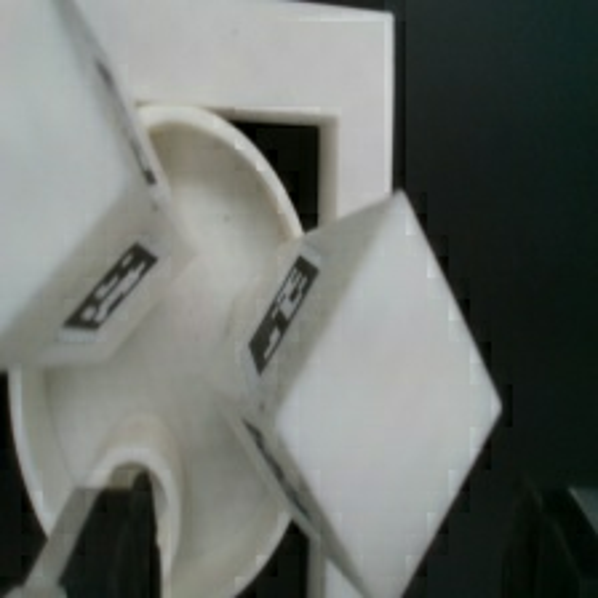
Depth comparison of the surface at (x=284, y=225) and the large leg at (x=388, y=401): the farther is the surface at (x=284, y=225).
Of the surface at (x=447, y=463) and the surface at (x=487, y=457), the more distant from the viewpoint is the surface at (x=487, y=457).
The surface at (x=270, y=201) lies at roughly 161 mm from the camera.
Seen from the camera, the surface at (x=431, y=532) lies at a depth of 88 mm.
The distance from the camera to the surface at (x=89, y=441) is 158 mm.
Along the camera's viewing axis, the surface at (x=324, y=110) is 145 mm out.
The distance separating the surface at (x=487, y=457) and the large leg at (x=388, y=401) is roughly 142 mm.
